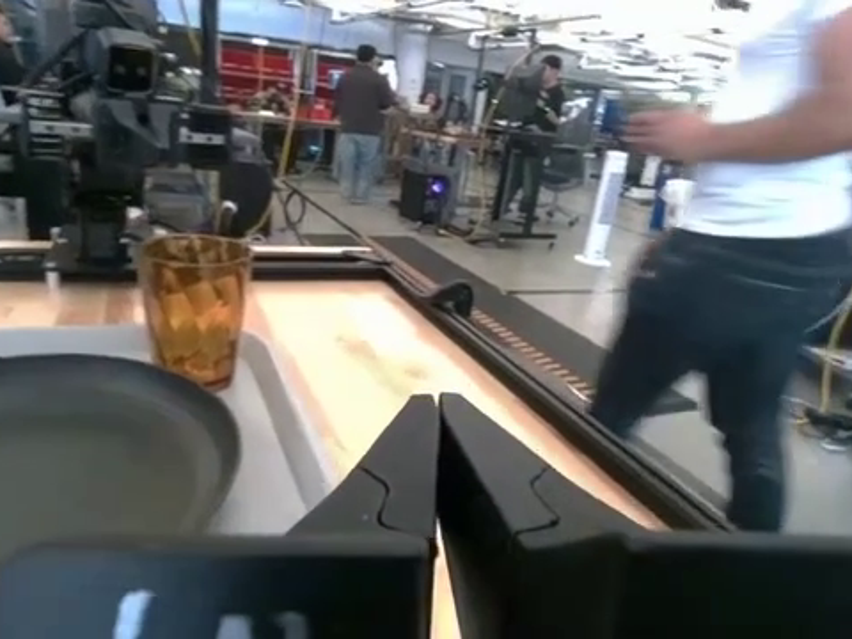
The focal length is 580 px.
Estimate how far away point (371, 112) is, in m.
4.710
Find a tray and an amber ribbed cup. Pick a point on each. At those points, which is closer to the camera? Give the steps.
Tray: at (286, 478), depth ≈ 36.5 cm
Amber ribbed cup: at (196, 267), depth ≈ 42.5 cm
Comparison: 36.5 < 42.5
Closer: tray
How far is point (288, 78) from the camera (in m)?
4.784
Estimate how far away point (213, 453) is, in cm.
35.5
